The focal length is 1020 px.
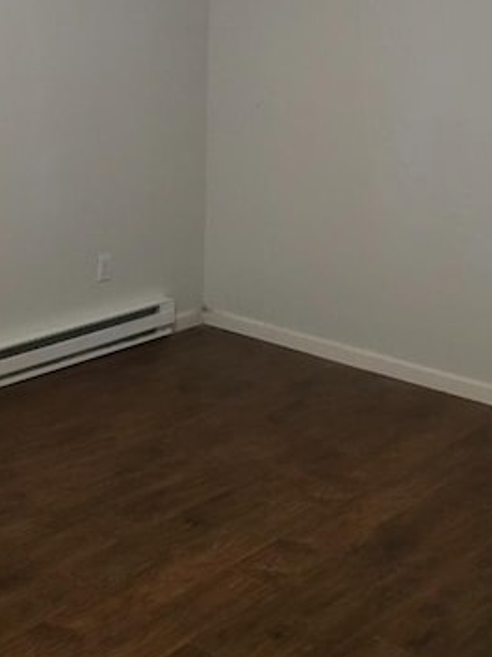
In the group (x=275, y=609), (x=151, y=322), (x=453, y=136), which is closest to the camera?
(x=275, y=609)

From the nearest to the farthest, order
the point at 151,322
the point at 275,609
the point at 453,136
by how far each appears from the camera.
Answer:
the point at 275,609
the point at 453,136
the point at 151,322

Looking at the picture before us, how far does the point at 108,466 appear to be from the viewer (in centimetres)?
357

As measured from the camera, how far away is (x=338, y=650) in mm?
2614

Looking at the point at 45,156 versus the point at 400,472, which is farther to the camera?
the point at 45,156

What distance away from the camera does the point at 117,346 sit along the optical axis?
4681 millimetres

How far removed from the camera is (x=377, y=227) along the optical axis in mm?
4375

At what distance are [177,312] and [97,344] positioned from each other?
0.55m

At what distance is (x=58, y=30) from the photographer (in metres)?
4.12

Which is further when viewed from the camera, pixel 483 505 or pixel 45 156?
pixel 45 156

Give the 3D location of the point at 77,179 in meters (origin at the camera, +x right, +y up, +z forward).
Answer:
(-0.73, 0.65, 4.37)

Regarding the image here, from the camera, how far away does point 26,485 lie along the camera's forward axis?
11.3 ft

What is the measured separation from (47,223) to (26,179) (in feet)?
0.73

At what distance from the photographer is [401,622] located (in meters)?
2.73

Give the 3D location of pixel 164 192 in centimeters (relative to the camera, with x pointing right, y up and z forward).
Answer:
(-38, 65, 476)

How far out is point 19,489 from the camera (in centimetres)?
341

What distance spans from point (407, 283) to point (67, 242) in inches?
58.0

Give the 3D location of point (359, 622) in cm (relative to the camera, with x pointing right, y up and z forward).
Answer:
(30, -76, 273)

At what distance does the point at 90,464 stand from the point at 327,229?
161 cm

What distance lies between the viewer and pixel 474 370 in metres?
4.22

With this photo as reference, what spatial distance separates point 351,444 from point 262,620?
1155 mm

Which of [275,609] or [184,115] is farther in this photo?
[184,115]

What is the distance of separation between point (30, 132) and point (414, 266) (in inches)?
66.8
